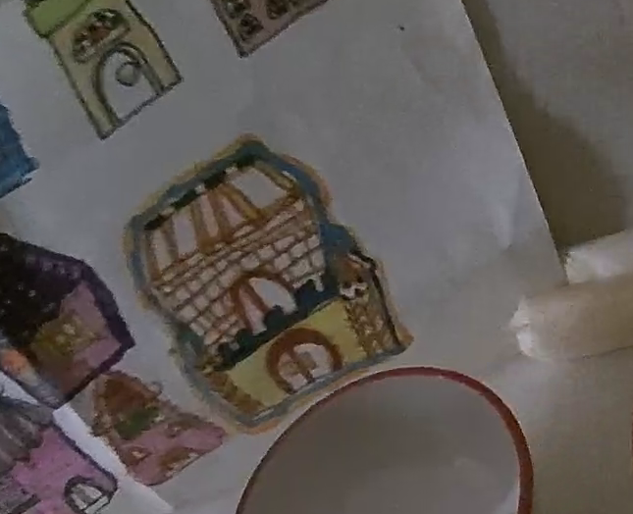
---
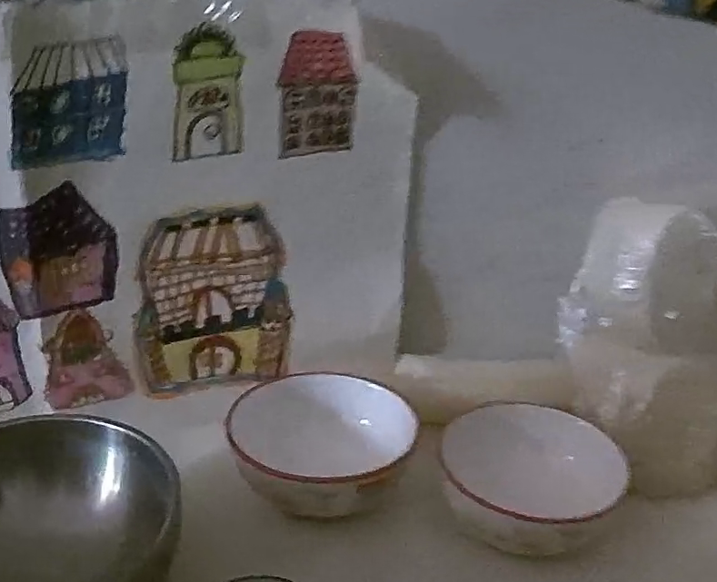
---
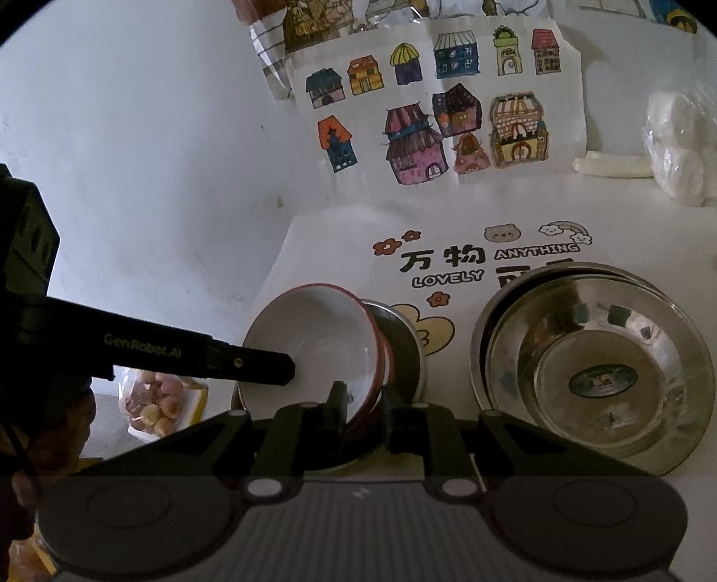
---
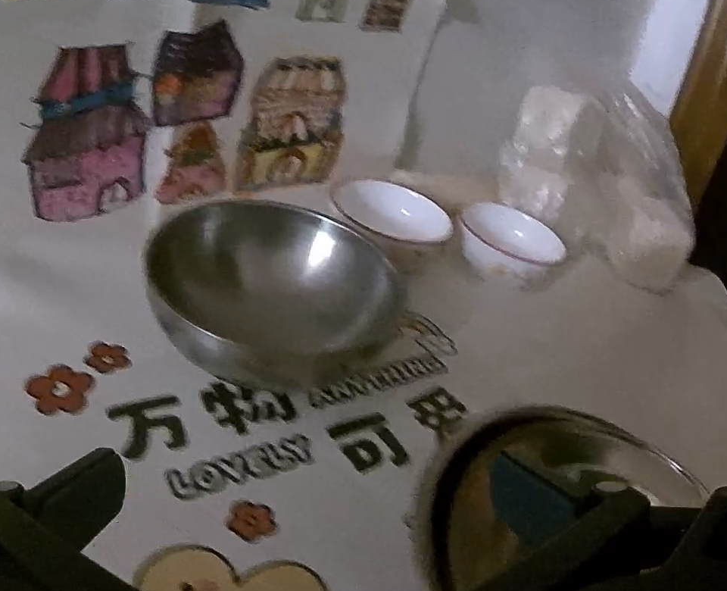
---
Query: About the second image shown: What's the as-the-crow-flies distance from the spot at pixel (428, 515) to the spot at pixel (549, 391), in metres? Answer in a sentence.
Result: Taking depth into account, the spot at pixel (428, 515) and the spot at pixel (549, 391) are 0.118 metres apart.
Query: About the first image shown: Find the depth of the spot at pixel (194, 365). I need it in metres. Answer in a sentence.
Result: The camera is separated from the spot at pixel (194, 365) by 0.264 metres.
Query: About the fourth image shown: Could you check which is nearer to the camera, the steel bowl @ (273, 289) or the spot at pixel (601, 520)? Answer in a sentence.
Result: Of the steel bowl @ (273, 289) and the spot at pixel (601, 520), the one in front from the camera's view is the spot at pixel (601, 520).
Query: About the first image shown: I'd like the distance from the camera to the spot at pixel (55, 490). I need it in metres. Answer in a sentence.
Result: From where the picture was taken, the spot at pixel (55, 490) is about 0.298 metres away.
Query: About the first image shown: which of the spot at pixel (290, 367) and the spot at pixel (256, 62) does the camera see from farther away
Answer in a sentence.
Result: Checking the spot at pixel (290, 367) against the spot at pixel (256, 62), the farther from the camera turns out to be the spot at pixel (290, 367).
